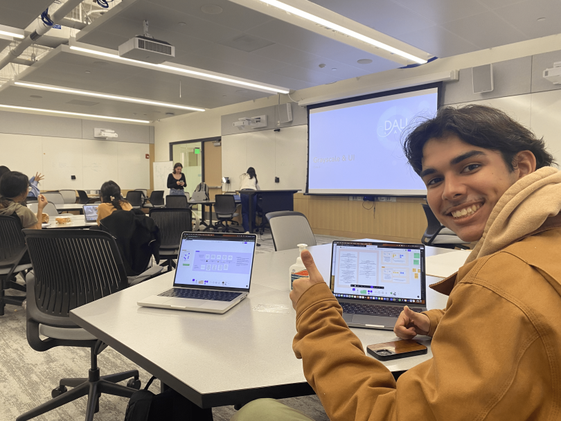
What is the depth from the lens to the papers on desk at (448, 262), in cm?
217.2
